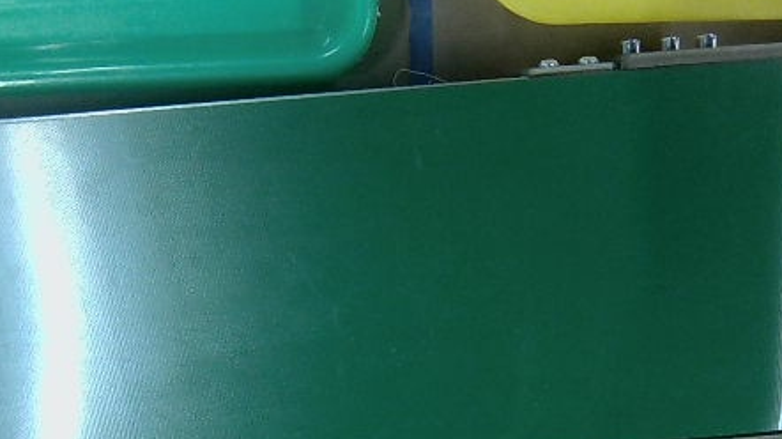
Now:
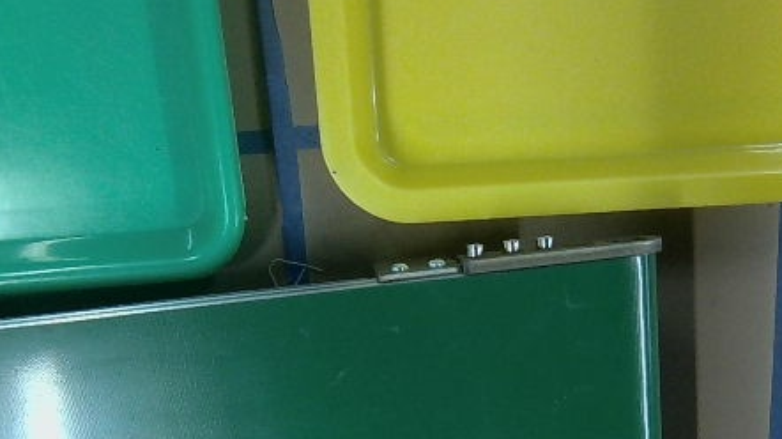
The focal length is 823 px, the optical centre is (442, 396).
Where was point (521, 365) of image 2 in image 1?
[670, 175]
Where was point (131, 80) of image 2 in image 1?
out of view
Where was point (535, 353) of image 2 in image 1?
[686, 161]
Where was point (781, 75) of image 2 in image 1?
out of view
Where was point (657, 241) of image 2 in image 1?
out of view
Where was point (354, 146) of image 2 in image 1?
out of view
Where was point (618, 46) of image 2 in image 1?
out of view
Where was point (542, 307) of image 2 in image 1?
[699, 109]
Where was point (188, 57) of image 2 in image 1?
out of view
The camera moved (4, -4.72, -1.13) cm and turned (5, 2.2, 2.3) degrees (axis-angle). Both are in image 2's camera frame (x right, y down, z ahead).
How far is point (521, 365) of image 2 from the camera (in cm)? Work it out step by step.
Match in image 1: (670, 175)
Lens distortion: small
With the camera's turn undone = (670, 175) rotated by (-5, -2.2, -2.3) degrees = (625, 244)
Shift in y = 244 - 365 = -121 px
Pixels from centre = 244 - 396 = -152 px
Depth = (focal length * move down - pixels from centre * move ahead) / shift = (823 * (-4.72) - (-152) * (-1.13)) / (-121) = (-3884.56 - 171.76) / (-121) = -4056.32 / (-121) = 33.5 cm
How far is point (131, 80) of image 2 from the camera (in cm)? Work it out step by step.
Match in image 1: out of view, so can't triangulate
Depth by eye ≈ 35.5 cm
